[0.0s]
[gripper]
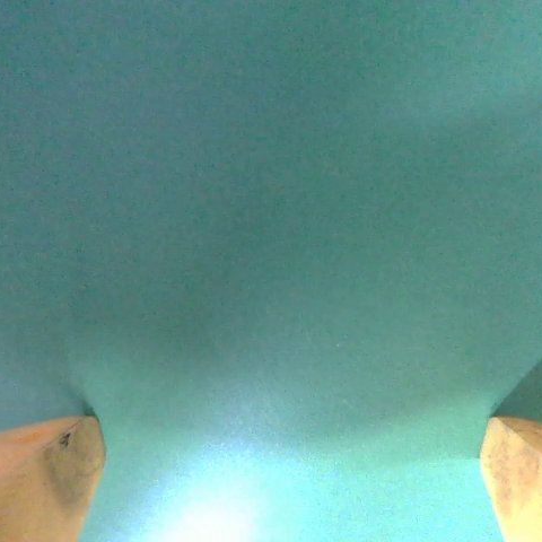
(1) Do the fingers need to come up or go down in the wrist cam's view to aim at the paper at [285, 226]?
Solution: up
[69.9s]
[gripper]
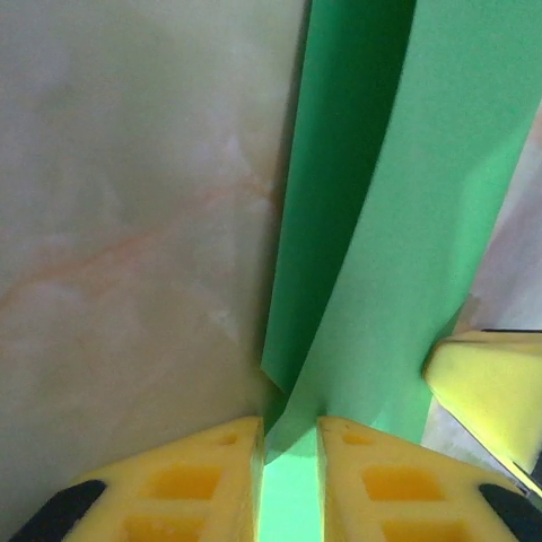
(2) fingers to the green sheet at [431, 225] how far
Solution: roughly 6.0 cm
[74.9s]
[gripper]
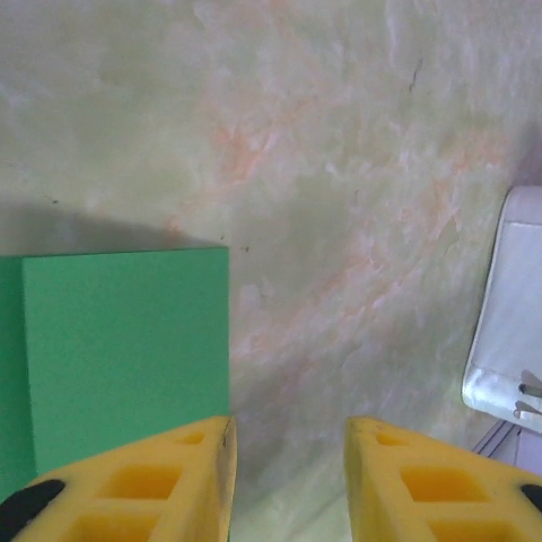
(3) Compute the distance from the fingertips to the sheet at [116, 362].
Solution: roughly 8.7 cm
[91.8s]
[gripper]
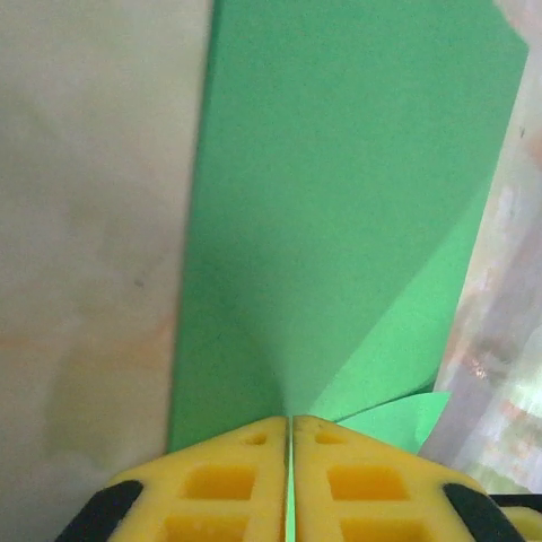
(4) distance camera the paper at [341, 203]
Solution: roughly 8.9 cm
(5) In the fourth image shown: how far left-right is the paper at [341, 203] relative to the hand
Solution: 1.0 cm to the right
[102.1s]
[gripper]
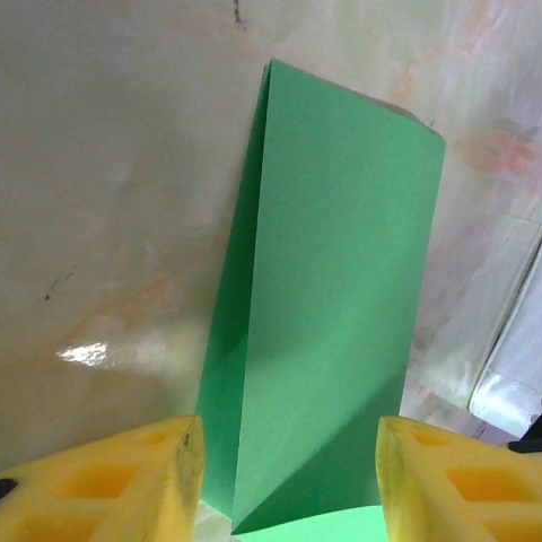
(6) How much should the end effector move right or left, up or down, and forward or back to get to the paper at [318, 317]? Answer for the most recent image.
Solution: 0.7 cm to the right, 1.0 cm up, 2.0 cm forward
